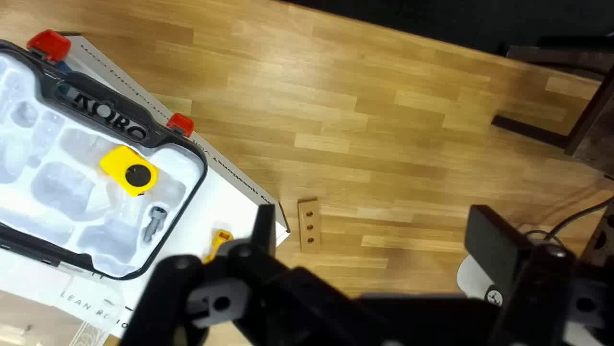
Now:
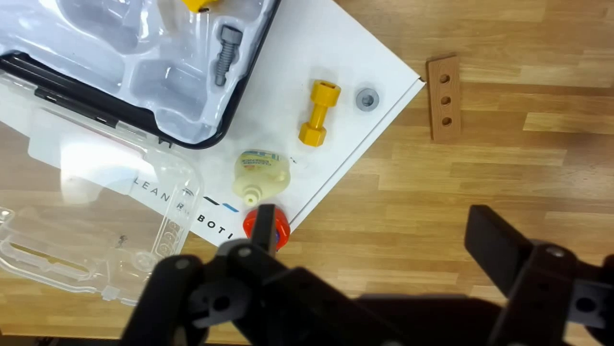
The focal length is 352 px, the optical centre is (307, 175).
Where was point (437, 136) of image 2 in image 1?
[304, 249]
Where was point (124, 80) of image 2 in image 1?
[72, 237]
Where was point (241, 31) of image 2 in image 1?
[166, 212]
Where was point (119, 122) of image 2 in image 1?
[61, 262]
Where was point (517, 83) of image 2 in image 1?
[356, 217]
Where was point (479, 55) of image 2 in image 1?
[332, 199]
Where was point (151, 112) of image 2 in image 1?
[90, 256]
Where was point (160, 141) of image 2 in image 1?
[93, 274]
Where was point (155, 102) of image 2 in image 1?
[94, 250]
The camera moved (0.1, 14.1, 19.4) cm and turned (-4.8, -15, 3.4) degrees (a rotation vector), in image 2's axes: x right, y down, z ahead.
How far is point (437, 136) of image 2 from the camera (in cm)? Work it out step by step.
Match in image 1: (304, 249)
Lens distortion: small
Corrected for the turn = (304, 249) rotated by (4.8, 15, -3.4) degrees = (401, 218)
Parallax in y = 218 - 136 = 82 px
Pixels from centre = 218 - 175 = 43 px
Depth = (focal length · move down - pixels from centre · move ahead) / parallax = (352 · 14.1 - 43 · 19.4) / 82 = (4963.2 - 834.2) / 82 = 4129 / 82 = 50.4 cm
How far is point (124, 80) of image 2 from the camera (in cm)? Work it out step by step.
Match in image 1: (72, 237)
Lens distortion: small
Corrected for the turn = (72, 237) rotated by (4.8, 15, -3.4) degrees = (192, 211)
Parallax in y = 211 - 80 = 131 px
Pixels from centre = 211 - 175 = 36 px
Depth = (focal length · move down - pixels from centre · move ahead) / parallax = (352 · 14.1 - 36 · 19.4) / 131 = (4963.2 - 698.4) / 131 = 4264.8 / 131 = 32.6 cm
